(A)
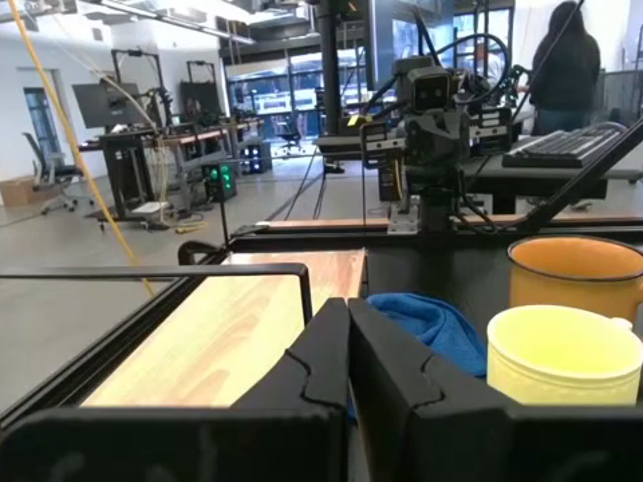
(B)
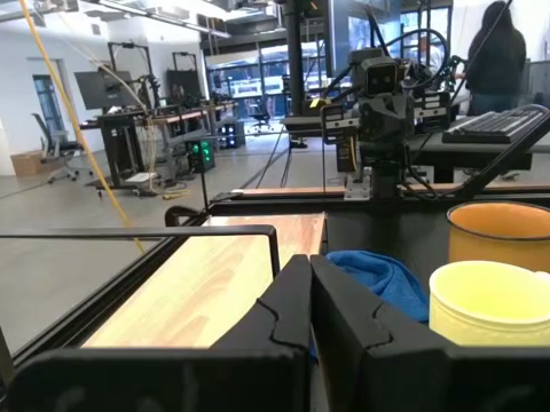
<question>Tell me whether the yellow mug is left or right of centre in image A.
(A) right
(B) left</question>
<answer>A</answer>
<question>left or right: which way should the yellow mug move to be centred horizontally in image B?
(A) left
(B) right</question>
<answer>A</answer>
